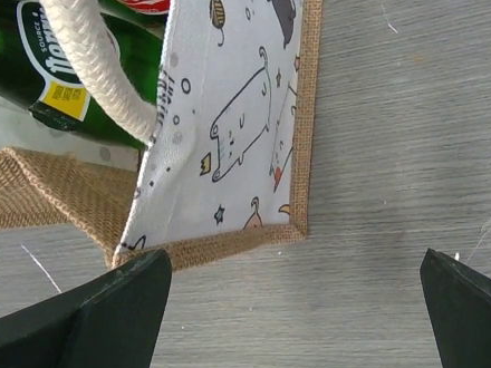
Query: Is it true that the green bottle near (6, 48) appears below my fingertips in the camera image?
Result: no
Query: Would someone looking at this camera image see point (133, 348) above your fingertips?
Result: no
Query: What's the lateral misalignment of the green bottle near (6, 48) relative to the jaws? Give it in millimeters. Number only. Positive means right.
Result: -121
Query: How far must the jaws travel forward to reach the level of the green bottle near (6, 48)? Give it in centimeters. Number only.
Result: 8.5
